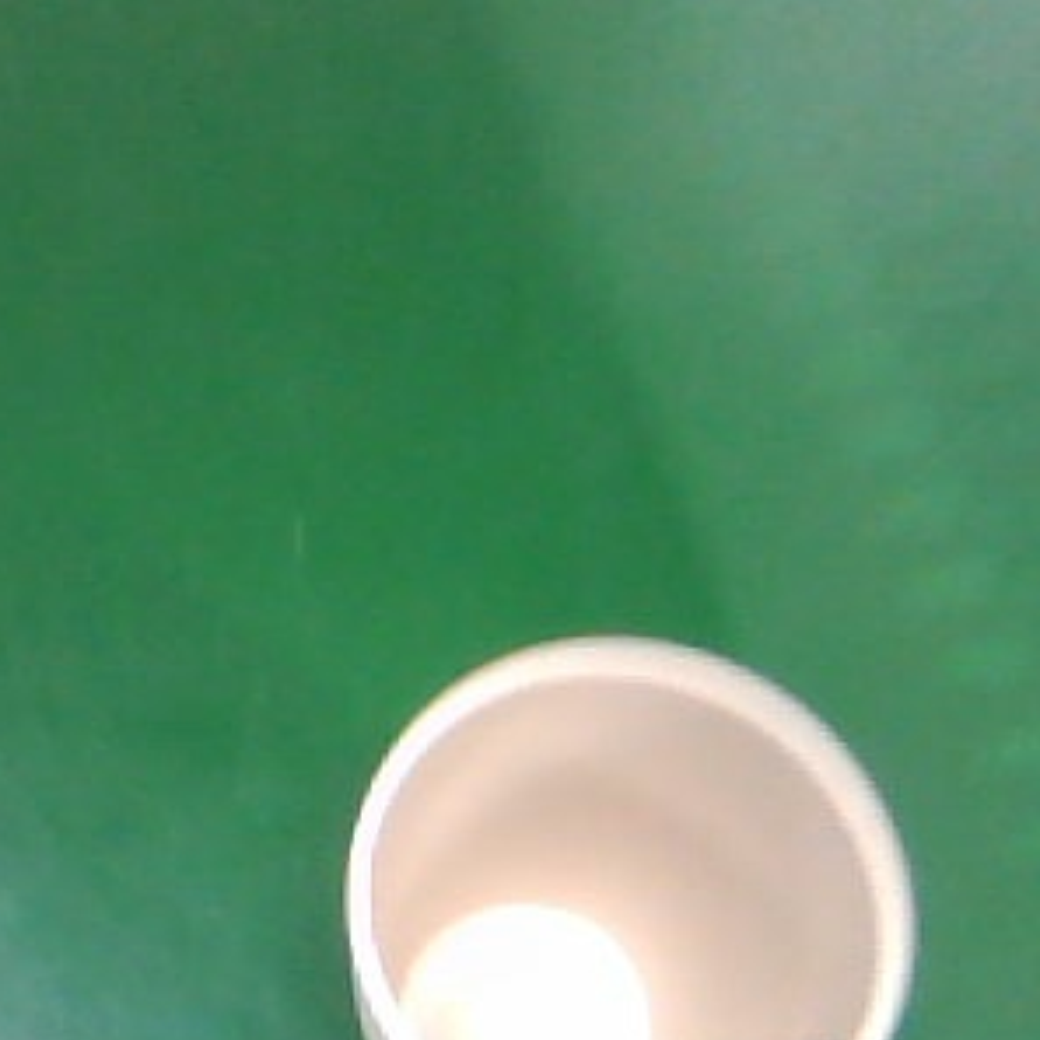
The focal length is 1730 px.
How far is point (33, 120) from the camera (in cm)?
43.3
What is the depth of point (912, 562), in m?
0.387
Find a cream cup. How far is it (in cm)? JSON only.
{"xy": [632, 905], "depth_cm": 33.1}
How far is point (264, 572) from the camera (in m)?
0.387
